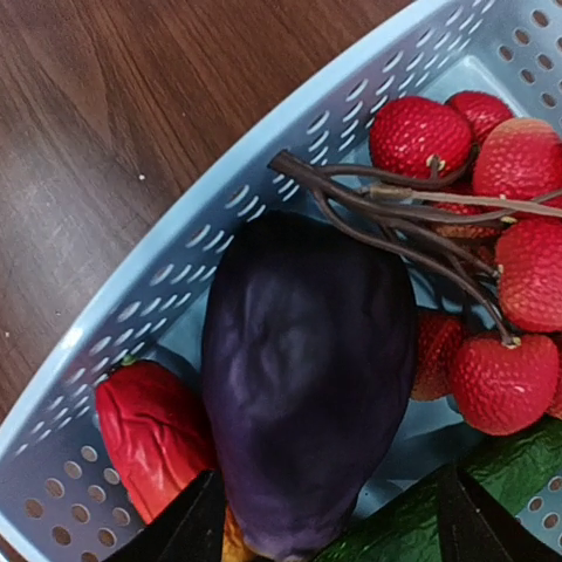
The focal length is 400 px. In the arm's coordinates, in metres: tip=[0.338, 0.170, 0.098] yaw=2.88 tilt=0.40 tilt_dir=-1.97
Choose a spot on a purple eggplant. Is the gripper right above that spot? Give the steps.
Purple eggplant: at (302, 386)
Going straight down, the gripper lands at: (327, 463)
Offset right in the image ≈ -0.007 m
Offset up in the image ≈ 0.025 m
Image right, in the arm's axes = (cos(yaw), sin(yaw)) = (cos(2.88), sin(2.88)) = (-0.966, 0.259)
Image up, in the arm's axes = (-sin(yaw), cos(yaw)) = (-0.259, -0.966)
Move = offset right * image right + offset up * image up = -0.007 * (-0.966, 0.259) + 0.025 * (-0.259, -0.966) = (0.000, -0.026) m
New position = tip + move = (0.338, 0.170) + (0.000, -0.026) = (0.338, 0.144) m
Distance to move = sqrt(0.000^2 + (-0.026)^2) = 0.026 m
Lined up (within 0.02 m)? 0.026 >= 0.02, so no
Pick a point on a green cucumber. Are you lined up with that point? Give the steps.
Green cucumber: at (507, 481)
Going straight down, the gripper lands at: (327, 463)
Offset right in the image ≈ 0.075 m
Offset up in the image ≈ -0.032 m
Image right, in the arm's axes = (cos(yaw), sin(yaw)) = (cos(2.88), sin(2.88)) = (-0.966, 0.259)
Image up, in the arm's axes = (-sin(yaw), cos(yaw)) = (-0.259, -0.966)
Move = offset right * image right + offset up * image up = 0.075 * (-0.966, 0.259) + (-0.032) * (-0.259, -0.966) = (-0.064, 0.050) m
New position = tip + move = (0.338, 0.170) + (-0.064, 0.050) = (0.274, 0.220) m
Distance to move = sqrt((-0.064)^2 + 0.050^2) = 0.081 m
Lined up (within 0.02 m)? 0.081 >= 0.02, so no
